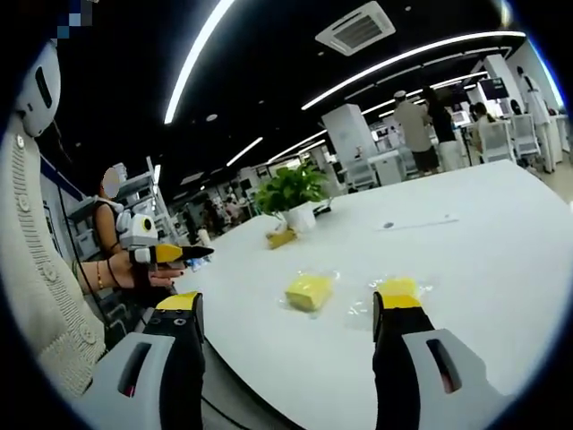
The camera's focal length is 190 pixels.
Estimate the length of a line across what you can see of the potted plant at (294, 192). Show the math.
True span ≈ 28.3 cm
Edges: (282, 214), (311, 165)
Span in pixels = √((311 − 282)² + (214 − 165)²) = 57 px
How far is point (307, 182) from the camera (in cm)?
87.8
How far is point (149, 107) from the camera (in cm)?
190.3
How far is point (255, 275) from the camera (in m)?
0.653
